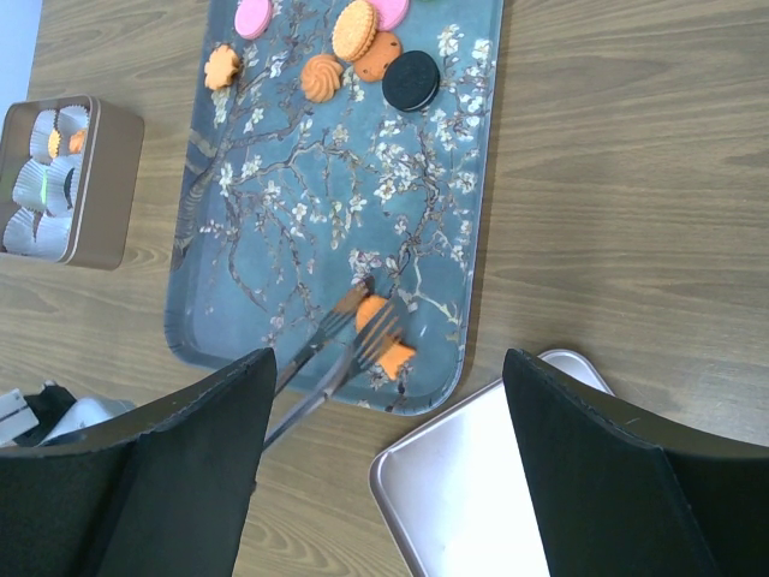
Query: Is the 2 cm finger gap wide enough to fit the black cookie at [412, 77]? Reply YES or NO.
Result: NO
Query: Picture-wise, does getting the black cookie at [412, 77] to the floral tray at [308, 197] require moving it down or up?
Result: down
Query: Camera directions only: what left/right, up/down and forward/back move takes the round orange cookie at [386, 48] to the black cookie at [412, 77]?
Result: 2.1 cm to the right; 3.1 cm down; 1.5 cm back
